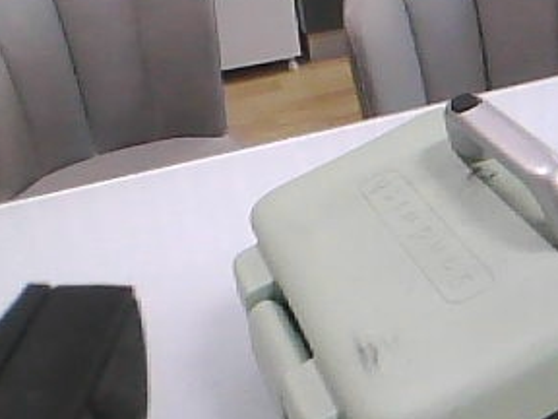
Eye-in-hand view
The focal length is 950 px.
**How much more remote from the camera is the spot at pixel (345,193) than the spot at pixel (417,383)? I need it in centimeters.**
About 15.1cm.

**How much more remote from the camera is the spot at pixel (514,127) than the spot at pixel (105,328)? I need it in centimeters.**
About 39.8cm.

**How much more remote from the camera is the spot at pixel (500,160) than the spot at pixel (117,404)? I need it in centimeters.**
About 38.4cm.

**Under 300cm from the camera, the spot at pixel (92,92)?**
Yes.

**How long would a straight line from the spot at pixel (105,328) to the spot at pixel (514,127) be? I need it in centimeters.**
About 42.8cm.

**Checking: how far is the spot at pixel (92,92) from the spot at pixel (345,193)? I need it in centimeters.**
About 129.7cm.

**I want to know how far the spot at pixel (417,383) is from the spot at pixel (500,160). I need it in centimeters.**
About 12.8cm.

